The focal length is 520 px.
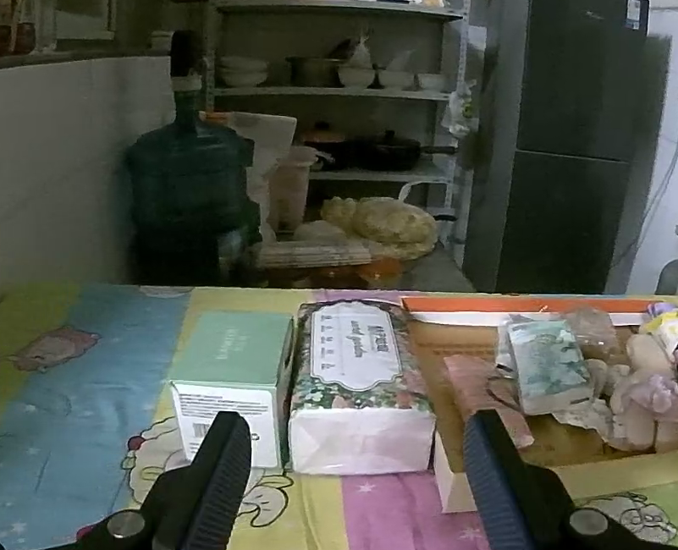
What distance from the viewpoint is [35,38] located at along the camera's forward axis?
1.871 ft

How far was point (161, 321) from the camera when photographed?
484 mm

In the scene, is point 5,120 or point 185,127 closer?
point 5,120

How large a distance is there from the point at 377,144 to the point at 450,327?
1764mm

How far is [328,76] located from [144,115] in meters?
1.047

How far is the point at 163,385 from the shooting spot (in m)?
0.393

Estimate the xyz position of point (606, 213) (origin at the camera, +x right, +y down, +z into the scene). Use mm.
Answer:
(1182, -279, 2082)

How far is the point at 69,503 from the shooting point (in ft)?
0.888

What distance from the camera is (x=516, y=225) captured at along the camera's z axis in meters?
2.034

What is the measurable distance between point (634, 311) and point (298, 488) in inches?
15.70

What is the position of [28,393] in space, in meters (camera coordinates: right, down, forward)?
(-0.257, 0.096, 0.366)

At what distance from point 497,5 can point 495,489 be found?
2.334 meters

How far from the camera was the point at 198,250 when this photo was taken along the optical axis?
1.080 m

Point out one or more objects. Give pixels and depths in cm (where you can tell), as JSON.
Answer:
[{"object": "dark fridge", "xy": [562, 137], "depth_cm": 189.7}, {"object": "mint green tissue box", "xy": [232, 382], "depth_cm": 29.1}, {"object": "floral tissue pack", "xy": [359, 391], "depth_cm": 29.9}, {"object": "water jug", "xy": [190, 196]}]

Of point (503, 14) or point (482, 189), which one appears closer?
point (503, 14)

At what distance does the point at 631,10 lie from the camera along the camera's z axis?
1.625 metres

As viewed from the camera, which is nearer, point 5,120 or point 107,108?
point 5,120

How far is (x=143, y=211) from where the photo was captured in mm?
1056
